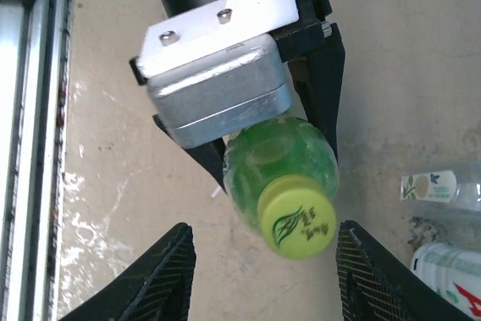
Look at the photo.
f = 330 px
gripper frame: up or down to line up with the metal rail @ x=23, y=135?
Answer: down
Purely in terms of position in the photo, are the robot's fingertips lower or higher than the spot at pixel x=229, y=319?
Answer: higher
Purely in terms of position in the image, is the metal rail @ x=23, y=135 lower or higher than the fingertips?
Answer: higher
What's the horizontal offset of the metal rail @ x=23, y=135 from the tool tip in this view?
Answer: left: 22.6 centimetres
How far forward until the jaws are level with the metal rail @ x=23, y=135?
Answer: about 19.6 centimetres
